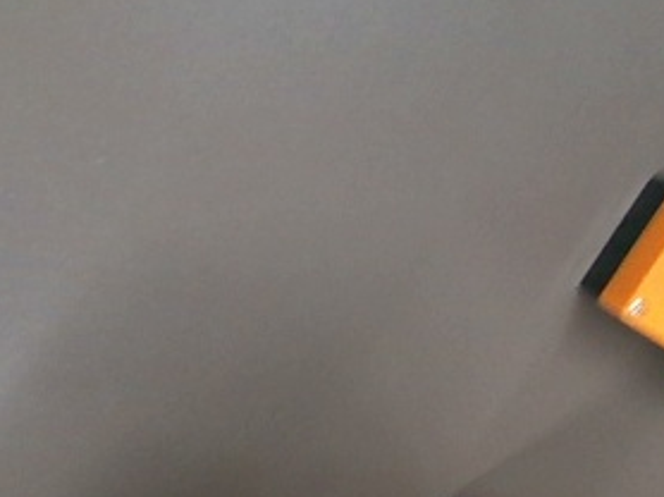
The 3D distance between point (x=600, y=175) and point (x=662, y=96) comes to 5.0 cm.
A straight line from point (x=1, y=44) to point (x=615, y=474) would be 39.9 cm long.
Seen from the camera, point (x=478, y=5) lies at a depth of 46.6 cm.
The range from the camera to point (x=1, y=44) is 45.5 cm.
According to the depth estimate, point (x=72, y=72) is 45.9 cm from the camera.
